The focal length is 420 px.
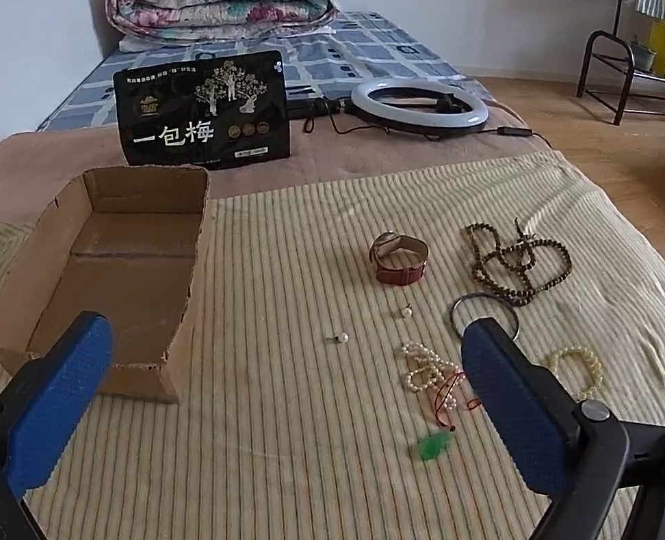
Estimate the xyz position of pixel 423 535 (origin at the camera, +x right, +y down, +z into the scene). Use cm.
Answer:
(6.7, 18.7, 24.6)

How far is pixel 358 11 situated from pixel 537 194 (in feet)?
4.68

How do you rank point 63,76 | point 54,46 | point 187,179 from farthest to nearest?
point 63,76 → point 54,46 → point 187,179

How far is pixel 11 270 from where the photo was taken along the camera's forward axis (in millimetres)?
302

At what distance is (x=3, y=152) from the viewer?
1.805 ft

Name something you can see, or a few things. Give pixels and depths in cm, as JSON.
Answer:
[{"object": "striped blanket", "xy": [254, 506], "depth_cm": 25.8}]

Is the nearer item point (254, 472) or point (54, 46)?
point (254, 472)

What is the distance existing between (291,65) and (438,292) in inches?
30.67

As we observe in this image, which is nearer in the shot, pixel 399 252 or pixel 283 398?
pixel 283 398

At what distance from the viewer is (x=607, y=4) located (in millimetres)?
1629

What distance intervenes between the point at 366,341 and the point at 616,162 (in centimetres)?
149.3

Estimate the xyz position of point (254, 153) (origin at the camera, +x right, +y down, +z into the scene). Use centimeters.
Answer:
(-10.8, -16.1, 56.1)

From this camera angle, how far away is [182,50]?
1066mm

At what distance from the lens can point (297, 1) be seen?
1.10 metres

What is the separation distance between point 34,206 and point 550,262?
66.3cm

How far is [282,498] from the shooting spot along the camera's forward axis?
264 mm

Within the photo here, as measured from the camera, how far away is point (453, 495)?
26.8 centimetres

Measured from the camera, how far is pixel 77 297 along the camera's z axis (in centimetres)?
36.4
